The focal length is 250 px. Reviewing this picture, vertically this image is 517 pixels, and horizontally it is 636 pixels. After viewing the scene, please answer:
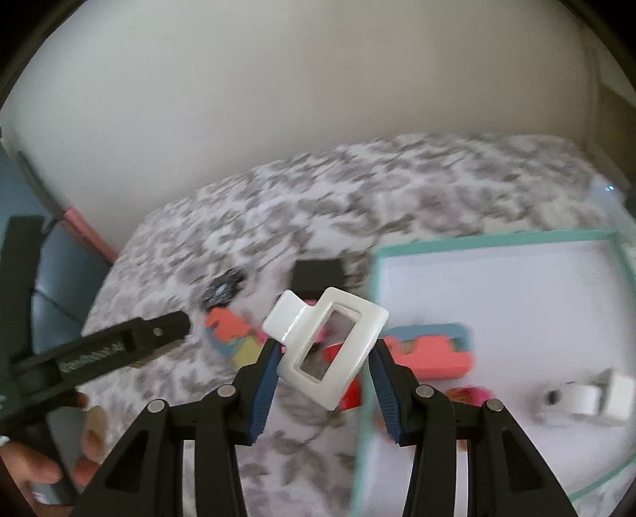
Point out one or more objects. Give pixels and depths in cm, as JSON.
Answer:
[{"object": "teal-rimmed tray", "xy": [493, 241], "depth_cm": 17.8}]

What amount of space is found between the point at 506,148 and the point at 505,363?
33.9 cm

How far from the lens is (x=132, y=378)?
28.6 cm

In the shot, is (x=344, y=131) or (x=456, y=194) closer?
(x=456, y=194)

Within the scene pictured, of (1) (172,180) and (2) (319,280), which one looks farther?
(1) (172,180)

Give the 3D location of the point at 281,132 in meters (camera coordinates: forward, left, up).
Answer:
(0.448, 0.087, 0.315)

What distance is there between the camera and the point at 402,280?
0.715 ft

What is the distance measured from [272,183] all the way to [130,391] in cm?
44.4

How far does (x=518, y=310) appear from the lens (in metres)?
0.158

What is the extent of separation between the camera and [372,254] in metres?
0.251

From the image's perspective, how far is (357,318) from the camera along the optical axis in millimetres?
114

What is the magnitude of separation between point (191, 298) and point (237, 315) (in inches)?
4.40

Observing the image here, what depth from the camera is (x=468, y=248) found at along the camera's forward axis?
191 millimetres

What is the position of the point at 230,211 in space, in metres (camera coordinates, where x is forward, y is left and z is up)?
(0.428, 0.174, 0.131)

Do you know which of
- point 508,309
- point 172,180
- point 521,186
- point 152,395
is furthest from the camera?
point 172,180

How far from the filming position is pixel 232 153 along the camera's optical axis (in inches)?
20.08

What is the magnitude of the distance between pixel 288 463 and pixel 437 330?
16.3 cm

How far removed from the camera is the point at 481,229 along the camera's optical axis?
0.217 metres
